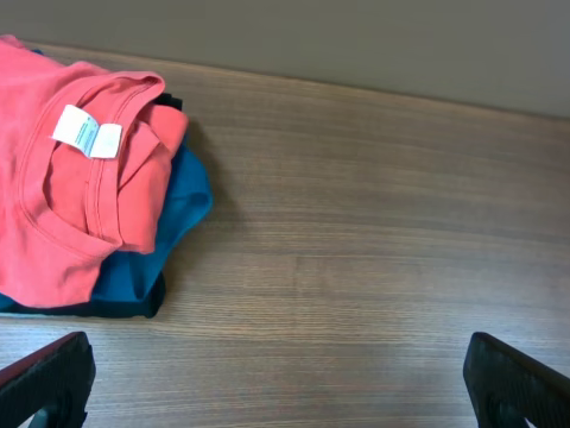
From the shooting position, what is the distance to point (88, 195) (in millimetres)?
330

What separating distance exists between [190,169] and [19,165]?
0.474 feet

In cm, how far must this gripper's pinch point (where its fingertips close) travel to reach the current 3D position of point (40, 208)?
29.7

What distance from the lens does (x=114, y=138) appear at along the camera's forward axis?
344 mm

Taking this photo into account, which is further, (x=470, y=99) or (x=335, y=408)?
(x=470, y=99)

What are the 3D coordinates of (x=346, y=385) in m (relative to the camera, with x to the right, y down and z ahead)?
(0.070, 0.196, 0.438)

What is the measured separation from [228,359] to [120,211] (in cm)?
20.3

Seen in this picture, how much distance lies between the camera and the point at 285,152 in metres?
0.54

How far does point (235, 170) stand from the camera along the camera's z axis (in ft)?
1.69

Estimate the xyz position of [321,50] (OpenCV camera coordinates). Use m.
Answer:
(0.051, -0.230, 0.542)

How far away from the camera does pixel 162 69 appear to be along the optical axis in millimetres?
553

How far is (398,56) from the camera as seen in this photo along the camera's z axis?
0.55m

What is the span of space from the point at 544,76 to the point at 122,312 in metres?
0.67

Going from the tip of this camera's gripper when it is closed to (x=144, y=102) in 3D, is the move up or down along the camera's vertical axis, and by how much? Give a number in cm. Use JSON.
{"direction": "up", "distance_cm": 14.3}

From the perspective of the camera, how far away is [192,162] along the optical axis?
15.43 inches

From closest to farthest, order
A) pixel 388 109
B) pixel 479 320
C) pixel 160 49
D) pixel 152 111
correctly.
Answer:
pixel 152 111, pixel 479 320, pixel 160 49, pixel 388 109

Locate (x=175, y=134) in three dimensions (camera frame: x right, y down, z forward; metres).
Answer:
(-0.110, -0.079, 0.384)

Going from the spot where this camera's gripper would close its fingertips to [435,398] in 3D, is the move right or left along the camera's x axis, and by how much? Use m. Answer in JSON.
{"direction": "right", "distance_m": 0.179}

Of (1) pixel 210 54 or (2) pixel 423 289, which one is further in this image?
(1) pixel 210 54

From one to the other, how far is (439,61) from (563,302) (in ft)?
1.26

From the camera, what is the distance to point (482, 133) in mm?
627

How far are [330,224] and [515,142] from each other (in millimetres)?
368

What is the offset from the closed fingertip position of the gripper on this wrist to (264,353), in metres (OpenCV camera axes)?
(-0.022, 0.124, 0.339)

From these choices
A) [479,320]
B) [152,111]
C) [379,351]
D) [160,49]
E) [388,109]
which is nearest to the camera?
[152,111]

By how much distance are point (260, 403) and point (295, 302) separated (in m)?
0.12

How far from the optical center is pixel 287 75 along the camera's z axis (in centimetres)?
59.0

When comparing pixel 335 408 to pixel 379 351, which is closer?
pixel 335 408
